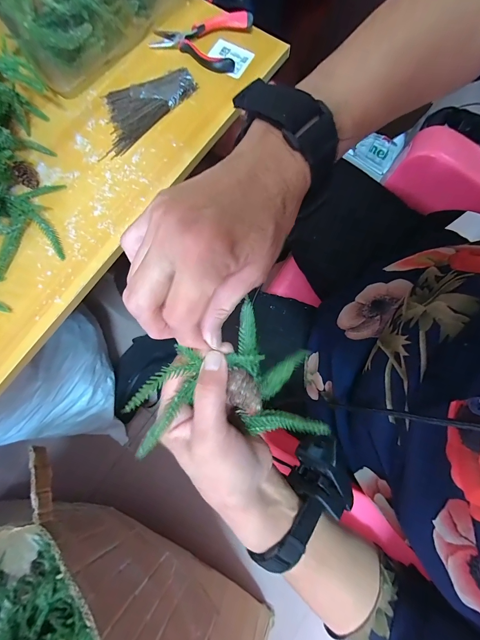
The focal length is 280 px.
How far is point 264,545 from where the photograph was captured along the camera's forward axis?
0.194m

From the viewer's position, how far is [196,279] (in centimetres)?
13.9

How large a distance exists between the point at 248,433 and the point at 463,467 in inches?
5.54

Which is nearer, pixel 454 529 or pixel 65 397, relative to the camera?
pixel 454 529

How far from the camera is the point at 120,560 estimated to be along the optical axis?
404 mm

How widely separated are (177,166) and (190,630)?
0.658m

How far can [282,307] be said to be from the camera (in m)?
0.428

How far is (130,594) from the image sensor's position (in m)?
0.364

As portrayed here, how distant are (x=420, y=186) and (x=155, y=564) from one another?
717 millimetres

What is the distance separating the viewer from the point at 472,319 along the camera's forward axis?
0.227 metres

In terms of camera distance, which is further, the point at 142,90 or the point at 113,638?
the point at 142,90

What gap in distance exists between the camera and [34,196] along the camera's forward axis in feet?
1.140

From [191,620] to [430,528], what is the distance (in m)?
0.442

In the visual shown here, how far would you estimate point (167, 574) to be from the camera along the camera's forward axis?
0.459 meters

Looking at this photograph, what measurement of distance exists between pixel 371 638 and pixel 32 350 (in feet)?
1.364

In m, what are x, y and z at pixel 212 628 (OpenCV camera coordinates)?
(-0.046, 0.506, 0.455)

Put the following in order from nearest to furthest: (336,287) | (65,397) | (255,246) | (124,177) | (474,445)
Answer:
1. (255,246)
2. (474,445)
3. (124,177)
4. (336,287)
5. (65,397)

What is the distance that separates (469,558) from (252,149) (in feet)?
0.919

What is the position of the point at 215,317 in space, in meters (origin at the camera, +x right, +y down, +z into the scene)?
(-0.015, -0.002, 0.173)

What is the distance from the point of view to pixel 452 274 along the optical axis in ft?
0.880

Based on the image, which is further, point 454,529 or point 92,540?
point 92,540

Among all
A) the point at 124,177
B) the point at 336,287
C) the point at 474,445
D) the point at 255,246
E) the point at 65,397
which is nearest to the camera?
the point at 255,246

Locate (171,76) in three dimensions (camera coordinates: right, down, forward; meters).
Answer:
(-0.089, -0.315, 0.359)
